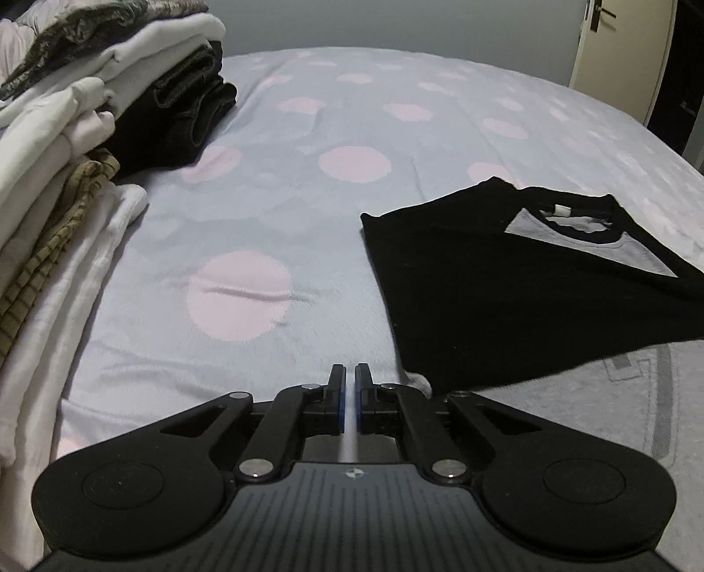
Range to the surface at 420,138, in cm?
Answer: 34.3 cm
